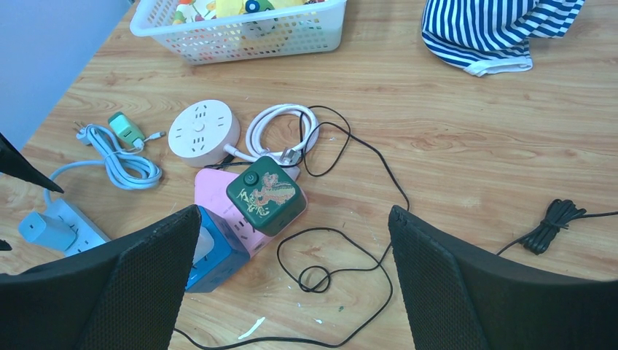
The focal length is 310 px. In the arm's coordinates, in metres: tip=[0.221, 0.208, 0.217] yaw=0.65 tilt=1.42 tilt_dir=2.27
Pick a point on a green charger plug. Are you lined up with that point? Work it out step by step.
Green charger plug: pixel (264, 193)
Spot straight below the gripper: (353, 294)
Gap right in the image ≈ -0.065 m
Gap up in the image ≈ 0.075 m
Image right, in the arm's axes = (cos(yaw), sin(yaw)) = (cos(0.65), sin(0.65)) = (0.796, 0.605)
Image up, in the arm's axes = (-sin(yaw), cos(yaw)) = (-0.605, 0.796)
Move = gap right × image right + gap up × image up = -0.065 × (0.796, 0.605) + 0.075 × (-0.605, 0.796) = (-0.097, 0.020) m
New position = tip + move = (0.221, 0.208) + (-0.097, 0.020) = (0.124, 0.228) m
Length of the move = √((-0.097)² + 0.020²) = 0.099 m
Lined up (within 0.02 m)? 0.099 ≥ 0.02, so no
